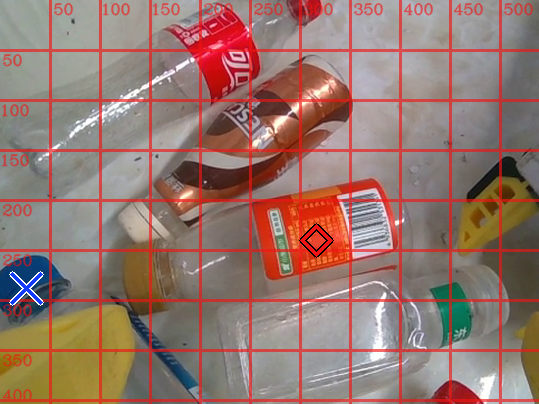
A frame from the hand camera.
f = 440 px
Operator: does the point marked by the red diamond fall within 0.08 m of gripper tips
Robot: No
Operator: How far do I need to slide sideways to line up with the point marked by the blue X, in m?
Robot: 0.154 left
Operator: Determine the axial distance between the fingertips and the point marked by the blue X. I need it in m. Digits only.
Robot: 0.103
